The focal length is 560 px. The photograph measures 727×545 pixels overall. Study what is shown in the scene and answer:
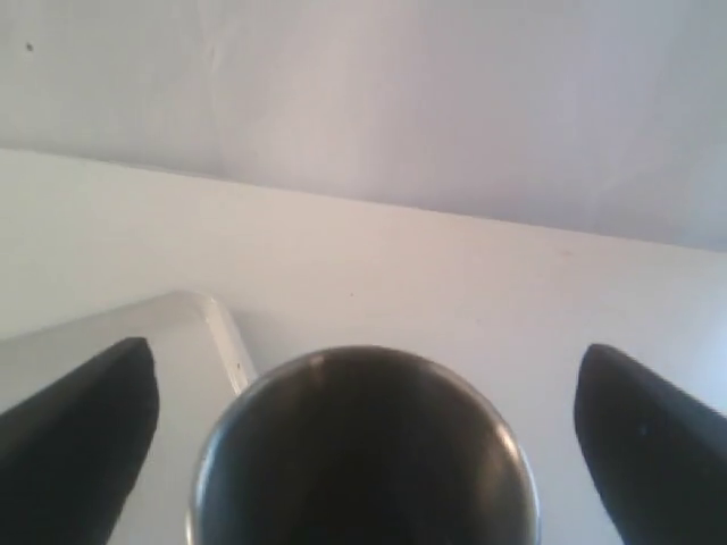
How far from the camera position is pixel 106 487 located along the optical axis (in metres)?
0.084

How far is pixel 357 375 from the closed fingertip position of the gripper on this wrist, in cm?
5.0

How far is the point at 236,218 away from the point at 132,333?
5.23 inches

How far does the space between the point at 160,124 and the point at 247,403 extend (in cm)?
40.3

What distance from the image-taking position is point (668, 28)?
37.3 centimetres

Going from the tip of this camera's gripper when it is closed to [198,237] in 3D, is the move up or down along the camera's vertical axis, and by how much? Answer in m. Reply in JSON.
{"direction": "up", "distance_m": 0.041}

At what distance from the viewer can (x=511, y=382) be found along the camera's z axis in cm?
32.8

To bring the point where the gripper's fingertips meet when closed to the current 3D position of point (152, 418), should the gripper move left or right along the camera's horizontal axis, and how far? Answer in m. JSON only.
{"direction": "left", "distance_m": 0.039}

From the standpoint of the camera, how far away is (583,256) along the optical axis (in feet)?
1.381

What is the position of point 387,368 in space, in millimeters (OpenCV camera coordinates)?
(8, 36, 169)

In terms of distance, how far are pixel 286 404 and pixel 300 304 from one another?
21.0 cm

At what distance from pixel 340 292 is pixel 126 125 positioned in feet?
0.890

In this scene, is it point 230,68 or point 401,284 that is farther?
point 230,68

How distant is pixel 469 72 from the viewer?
41.3 cm

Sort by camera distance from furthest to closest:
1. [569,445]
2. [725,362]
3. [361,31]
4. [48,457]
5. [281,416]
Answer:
[361,31] → [725,362] → [281,416] → [569,445] → [48,457]

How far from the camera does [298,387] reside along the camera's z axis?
0.166 m

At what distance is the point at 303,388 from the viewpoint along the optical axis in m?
0.166

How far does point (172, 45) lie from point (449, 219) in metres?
0.262

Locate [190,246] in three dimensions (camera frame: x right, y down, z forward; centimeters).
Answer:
(-12.8, -0.1, 41.9)

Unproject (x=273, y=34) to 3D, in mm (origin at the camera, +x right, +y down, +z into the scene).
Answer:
(-67, -162, 428)

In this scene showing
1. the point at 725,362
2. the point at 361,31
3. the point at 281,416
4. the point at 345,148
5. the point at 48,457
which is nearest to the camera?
the point at 48,457

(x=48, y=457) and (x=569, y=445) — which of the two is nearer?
(x=48, y=457)

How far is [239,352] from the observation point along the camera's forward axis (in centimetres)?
33.2

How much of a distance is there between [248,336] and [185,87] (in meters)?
0.238

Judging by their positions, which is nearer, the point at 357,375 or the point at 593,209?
the point at 357,375

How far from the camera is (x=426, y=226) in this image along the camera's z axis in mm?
446

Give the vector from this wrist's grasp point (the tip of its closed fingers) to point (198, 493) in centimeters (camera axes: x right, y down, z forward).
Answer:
(-4.1, 2.6, 1.6)
